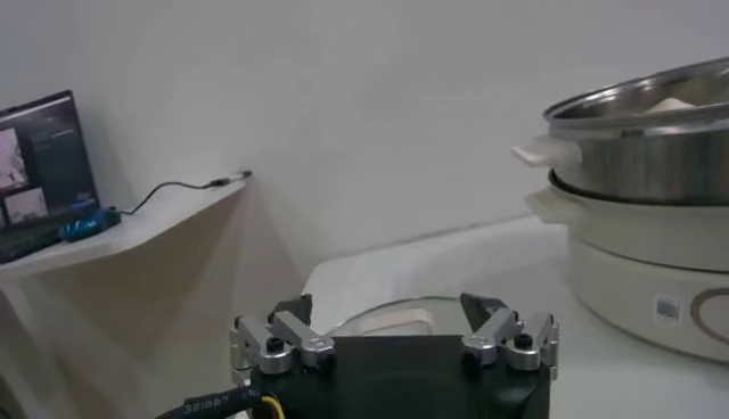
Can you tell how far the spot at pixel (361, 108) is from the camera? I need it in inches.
27.9in.
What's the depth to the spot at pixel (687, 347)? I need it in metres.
0.316m.
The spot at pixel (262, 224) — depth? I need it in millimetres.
802mm.
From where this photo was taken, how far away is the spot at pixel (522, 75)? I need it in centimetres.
66.0cm.
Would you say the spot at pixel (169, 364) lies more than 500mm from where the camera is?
Yes.
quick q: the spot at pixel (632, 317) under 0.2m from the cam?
No.
